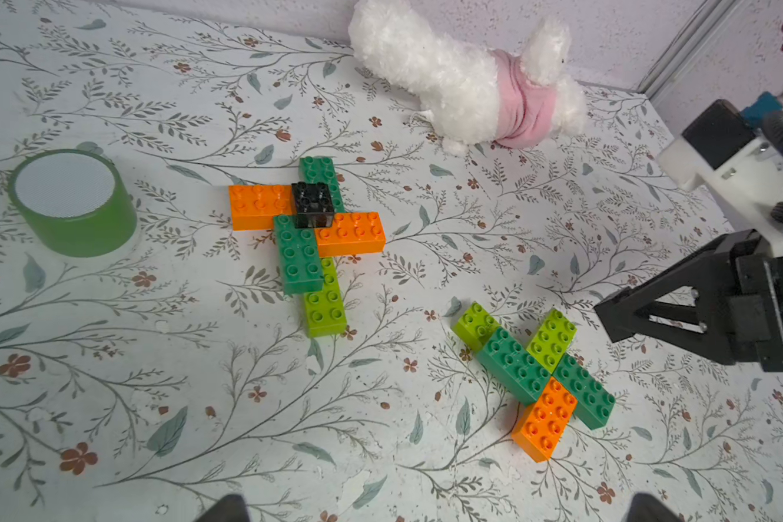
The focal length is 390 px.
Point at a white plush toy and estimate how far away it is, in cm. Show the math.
Position in the image: (468, 93)
Edge pixels: (354, 51), (585, 105)
Size in the image = √((585 − 354)² + (105 − 51)²) = 237 px
True size ≈ 29.0 cm
Distance from the camera = focal length × true size ÷ size in the image = 390 × 29.0 ÷ 237 = 47.7 cm
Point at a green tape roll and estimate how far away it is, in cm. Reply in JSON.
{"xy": [71, 202], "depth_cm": 26.8}
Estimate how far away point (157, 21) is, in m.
0.446
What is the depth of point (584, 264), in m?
0.506
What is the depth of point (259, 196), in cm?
34.6
